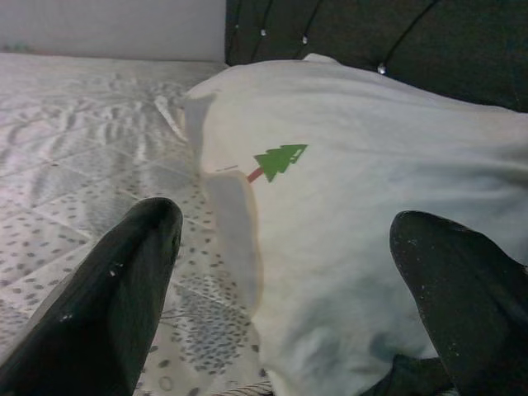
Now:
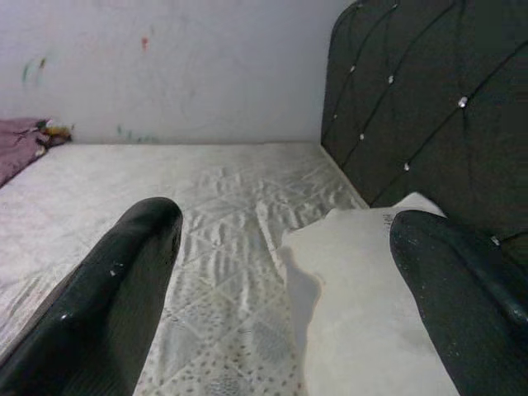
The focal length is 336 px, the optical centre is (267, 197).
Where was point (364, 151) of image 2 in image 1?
[266, 44]
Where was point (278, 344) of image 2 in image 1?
[179, 179]
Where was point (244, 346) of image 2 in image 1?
[140, 181]
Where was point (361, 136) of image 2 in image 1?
[262, 32]
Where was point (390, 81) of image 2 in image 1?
out of view
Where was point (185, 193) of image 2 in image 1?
[70, 88]
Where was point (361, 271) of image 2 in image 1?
[259, 72]
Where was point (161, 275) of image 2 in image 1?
on the gripper
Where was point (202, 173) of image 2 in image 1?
[91, 75]
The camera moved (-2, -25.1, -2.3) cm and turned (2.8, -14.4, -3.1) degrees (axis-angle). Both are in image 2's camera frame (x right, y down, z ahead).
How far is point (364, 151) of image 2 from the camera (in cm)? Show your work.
Same point in image 1: (266, 44)
Lens distortion: small
With the camera's turn undone = (266, 44) rotated by (-2.8, 14.4, 3.1) degrees = (359, 61)
Shift in y = 61 - 151 = -90 px
Pixels from centre = 61 - 197 = -136 px
Depth = (focal length × move down - pixels from centre × move ahead) / shift = (336 × (-25.1) - (-136) × (-2.3)) / (-90) = (-8433.6 - 312.8) / (-90) = -8746.4 / (-90) = 97.2 cm
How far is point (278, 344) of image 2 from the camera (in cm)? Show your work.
Same point in image 1: (179, 179)
Lens distortion: small
With the camera's turn undone = (179, 179) rotated by (-2.8, 14.4, 3.1) degrees = (266, 194)
Shift in y = 194 - 344 = -150 px
Pixels from centre = 194 - 197 = -3 px
Depth = (focal length × move down - pixels from centre × move ahead) / shift = (336 × (-25.1) - (-3) × (-2.3)) / (-150) = (-8433.6 - 6.9) / (-150) = -8440.5 / (-150) = 56.3 cm
